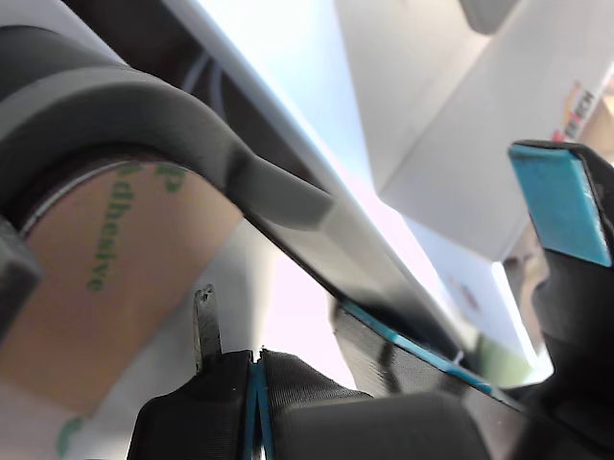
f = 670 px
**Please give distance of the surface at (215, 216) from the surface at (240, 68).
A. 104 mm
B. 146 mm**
B. 146 mm

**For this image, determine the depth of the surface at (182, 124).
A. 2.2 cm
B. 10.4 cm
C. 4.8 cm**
B. 10.4 cm

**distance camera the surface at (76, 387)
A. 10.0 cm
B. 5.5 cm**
A. 10.0 cm

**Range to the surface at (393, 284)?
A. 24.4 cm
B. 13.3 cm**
B. 13.3 cm

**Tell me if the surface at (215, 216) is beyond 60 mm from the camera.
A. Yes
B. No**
A. Yes

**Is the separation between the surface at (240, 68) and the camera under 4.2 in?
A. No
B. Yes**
A. No

